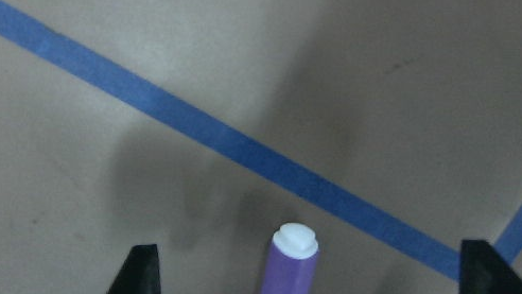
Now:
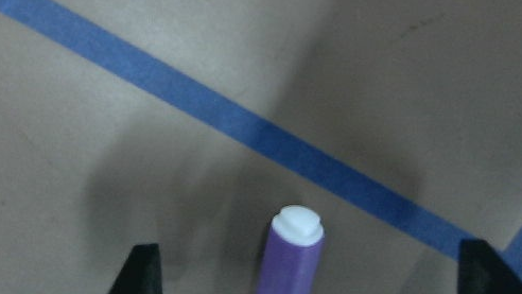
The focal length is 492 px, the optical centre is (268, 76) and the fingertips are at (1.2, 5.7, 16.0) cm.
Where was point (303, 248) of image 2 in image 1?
[300, 261]
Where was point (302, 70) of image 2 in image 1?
[298, 104]
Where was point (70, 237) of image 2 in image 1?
[94, 251]
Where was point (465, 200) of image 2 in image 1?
[445, 217]
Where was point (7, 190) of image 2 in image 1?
[39, 210]
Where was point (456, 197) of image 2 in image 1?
[437, 215]
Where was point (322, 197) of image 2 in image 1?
[316, 215]
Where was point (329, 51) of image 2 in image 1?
[322, 87]
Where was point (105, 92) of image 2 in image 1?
[126, 124]
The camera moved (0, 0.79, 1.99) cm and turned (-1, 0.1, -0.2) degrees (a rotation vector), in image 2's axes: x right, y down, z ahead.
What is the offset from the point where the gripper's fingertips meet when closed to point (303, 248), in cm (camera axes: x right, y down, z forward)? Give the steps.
Match in image 1: (300, 261)
Lens distortion: small
Corrected for the turn = (300, 261) rotated by (1, -0.1, 0.2) degrees = (298, 251)
Shift in x = 298 - 303 = -5 px, too small to triangulate
Depth ≈ 14.0 cm
Right of the camera = (x - centre x) * depth / focal length = (303 - 268) * 14.0 / 492 = 1.0 cm
Down from the camera = (y - centre y) * depth / focal length = (248 - 76) * 14.0 / 492 = 4.9 cm
From the fingertips = (right, down, depth) - fingertips = (1.0, 4.9, 14.0) - (1.2, 5.7, 16.0) = (-0.2, -0.8, -2.0) cm
Would the fingertips close on that exact spot? maybe
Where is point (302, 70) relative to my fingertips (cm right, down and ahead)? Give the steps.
Match in image 1: (298, 104)
Lens distortion: small
Corrected for the turn = (298, 104) rotated by (1, -0.1, 0.2) degrees = (297, 95)
Shift in y = 95 - 70 = 25 px
Pixels from centre = 95 - 76 = 19 px
Depth = (focal length * move down - pixels from centre * move ahead) / shift = (492 * 0.79 - 19 * 1.99) / 25 = (388.68 - 37.81) / 25 = 350.87 / 25 = 14.0 cm
Right of the camera = (x - centre x) * depth / focal length = (302 - 268) * 14.0 / 492 = 1.0 cm
Down from the camera = (y - centre y) * depth / focal length = (70 - 76) * 14.0 / 492 = -0.2 cm
From the fingertips = (right, down, depth) - fingertips = (1.0, -0.2, 14.0) - (1.2, 5.7, 16.0) = (-0.2, -5.9, -2.0) cm
Would the fingertips close on that exact spot? no
